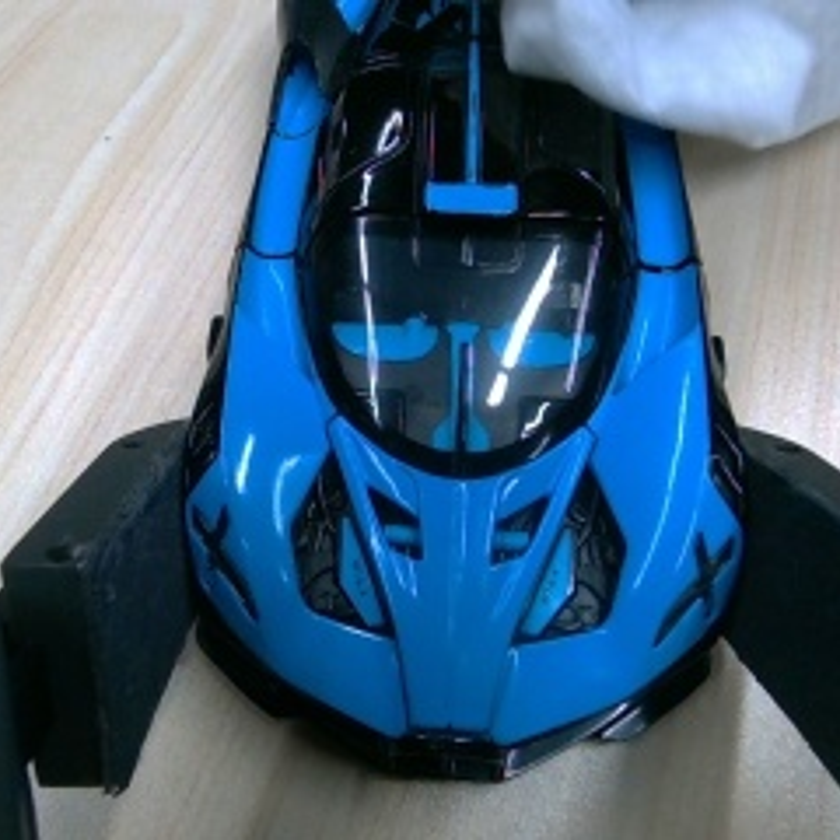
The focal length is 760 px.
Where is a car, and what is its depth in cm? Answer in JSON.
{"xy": [460, 502], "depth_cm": 7.8}
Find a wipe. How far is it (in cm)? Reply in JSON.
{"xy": [743, 71], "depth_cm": 9.9}
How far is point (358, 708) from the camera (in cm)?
7.5
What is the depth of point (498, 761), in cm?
7.5
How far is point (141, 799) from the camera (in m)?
0.097
